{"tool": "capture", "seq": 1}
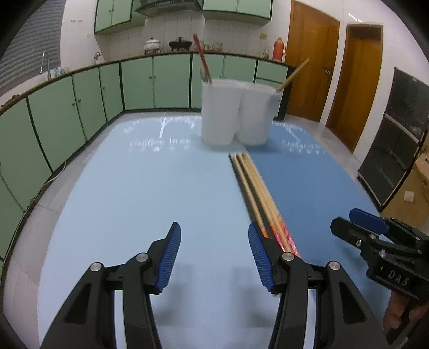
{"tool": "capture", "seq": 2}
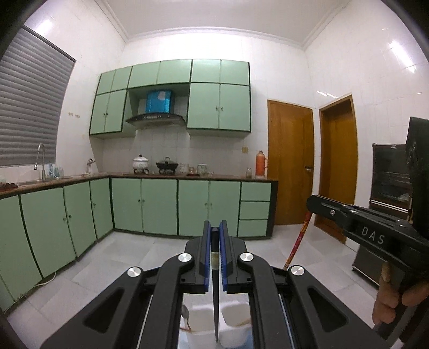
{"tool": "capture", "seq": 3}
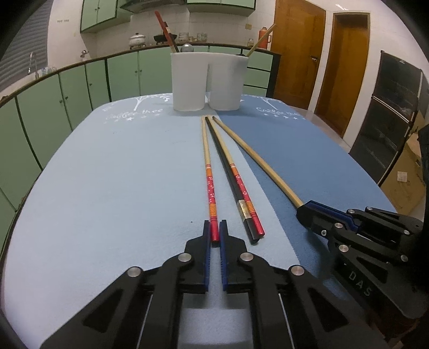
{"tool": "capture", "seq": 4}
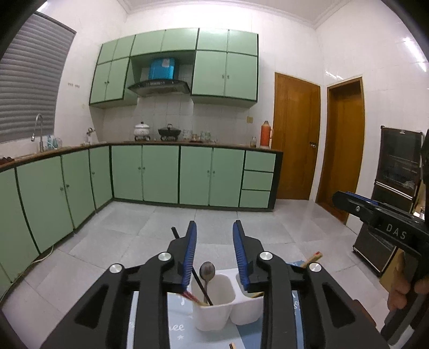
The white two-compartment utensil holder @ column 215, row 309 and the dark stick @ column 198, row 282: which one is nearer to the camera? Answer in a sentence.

The white two-compartment utensil holder is nearer.

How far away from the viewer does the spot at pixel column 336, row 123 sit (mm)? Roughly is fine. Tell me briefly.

Roughly 2030 millimeters.

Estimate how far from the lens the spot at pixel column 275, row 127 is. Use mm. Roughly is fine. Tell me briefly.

About 2246 millimeters.

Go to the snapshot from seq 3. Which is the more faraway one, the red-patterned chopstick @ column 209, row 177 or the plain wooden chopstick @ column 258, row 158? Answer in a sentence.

The plain wooden chopstick lies farther out.

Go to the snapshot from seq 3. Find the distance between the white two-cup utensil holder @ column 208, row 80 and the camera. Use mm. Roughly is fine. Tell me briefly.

Somewhere near 278 millimeters.

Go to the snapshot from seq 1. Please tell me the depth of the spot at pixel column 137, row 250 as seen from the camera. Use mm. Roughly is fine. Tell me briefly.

154 millimeters from the camera.

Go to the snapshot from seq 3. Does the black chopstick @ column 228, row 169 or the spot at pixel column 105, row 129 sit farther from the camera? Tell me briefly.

The spot at pixel column 105, row 129, I'd say.

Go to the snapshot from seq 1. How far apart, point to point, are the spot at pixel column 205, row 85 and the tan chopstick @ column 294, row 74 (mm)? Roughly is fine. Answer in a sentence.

I get 166 millimeters.

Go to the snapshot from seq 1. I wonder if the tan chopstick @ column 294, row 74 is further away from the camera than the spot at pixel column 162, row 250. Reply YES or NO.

YES.

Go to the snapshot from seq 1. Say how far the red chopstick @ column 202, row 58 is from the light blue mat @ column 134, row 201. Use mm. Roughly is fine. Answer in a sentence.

They're about 236 millimeters apart.

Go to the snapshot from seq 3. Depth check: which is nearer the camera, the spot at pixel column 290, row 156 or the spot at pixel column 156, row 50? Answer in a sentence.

That's the spot at pixel column 290, row 156.

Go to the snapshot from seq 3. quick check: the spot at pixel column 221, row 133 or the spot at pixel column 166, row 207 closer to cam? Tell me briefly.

Should be the spot at pixel column 166, row 207.

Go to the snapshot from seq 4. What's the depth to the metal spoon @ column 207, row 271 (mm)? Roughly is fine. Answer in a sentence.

Its depth is about 261 millimeters.

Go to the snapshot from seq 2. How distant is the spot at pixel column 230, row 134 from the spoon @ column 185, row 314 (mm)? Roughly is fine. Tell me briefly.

Roughly 2075 millimeters in a straight line.

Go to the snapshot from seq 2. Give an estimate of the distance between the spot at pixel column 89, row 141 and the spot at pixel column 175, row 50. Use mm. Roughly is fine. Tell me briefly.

Around 2078 millimeters.

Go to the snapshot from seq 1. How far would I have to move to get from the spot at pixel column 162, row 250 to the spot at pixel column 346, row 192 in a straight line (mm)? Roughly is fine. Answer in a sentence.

I get 343 millimeters.

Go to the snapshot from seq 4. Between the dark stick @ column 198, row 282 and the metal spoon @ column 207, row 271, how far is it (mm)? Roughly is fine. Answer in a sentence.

It comes to 26 millimeters.

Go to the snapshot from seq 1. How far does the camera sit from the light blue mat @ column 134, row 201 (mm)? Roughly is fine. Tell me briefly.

203 millimeters, roughly.

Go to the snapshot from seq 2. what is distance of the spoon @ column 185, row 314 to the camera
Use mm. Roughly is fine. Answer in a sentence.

The spoon @ column 185, row 314 sits about 255 millimeters away.

